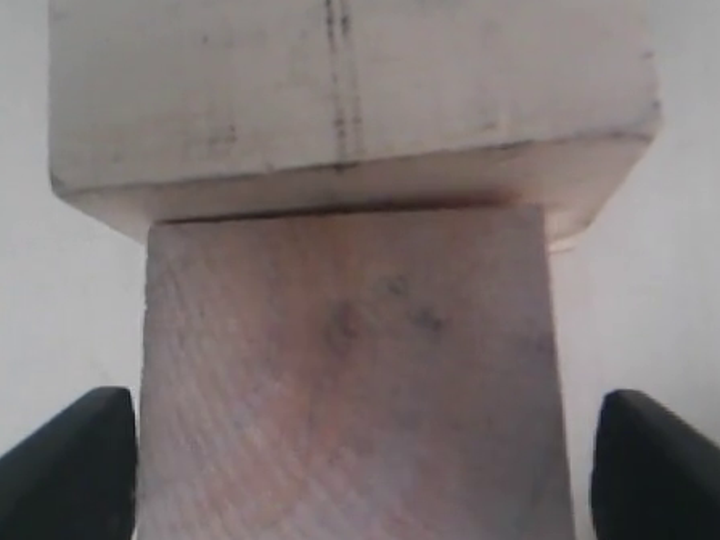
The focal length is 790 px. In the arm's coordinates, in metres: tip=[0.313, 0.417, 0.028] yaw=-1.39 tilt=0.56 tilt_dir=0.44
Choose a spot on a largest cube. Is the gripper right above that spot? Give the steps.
Largest cube: pixel (336, 16)
Where the gripper would land: (374, 448)
Offset right in the picture ~ -0.003 m
Offset up in the picture ~ 0.057 m
Picture right, in the arm's axes = (cos(yaw), sin(yaw)) = (cos(-1.39), sin(-1.39)) = (0.180, -0.984)
Picture up, in the arm's axes = (-sin(yaw), cos(yaw)) = (0.984, 0.180)
Move = offset right * picture right + offset up * picture up = -0.003 * (0.180, -0.984) + 0.057 * (0.984, 0.180) = (0.056, 0.013) m
Target = tip + move = (0.313, 0.417) + (0.056, 0.013) = (0.369, 0.430) m
Distance to move = sqrt(0.056**2 + 0.013**2) = 0.057 m
Lined up (within 0.02 m)? 0.057 >= 0.02, so no
